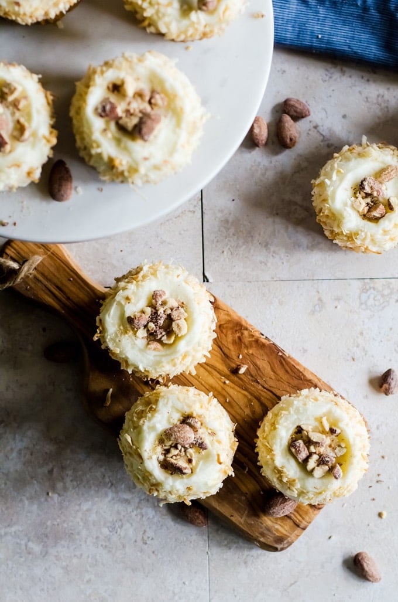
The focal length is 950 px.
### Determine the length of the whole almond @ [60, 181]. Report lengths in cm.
2.3

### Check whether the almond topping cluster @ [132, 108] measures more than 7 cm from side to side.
no

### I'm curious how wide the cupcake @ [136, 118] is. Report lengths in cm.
7.0

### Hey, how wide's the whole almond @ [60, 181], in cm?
1.3

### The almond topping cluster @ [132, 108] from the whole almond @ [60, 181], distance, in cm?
5.6

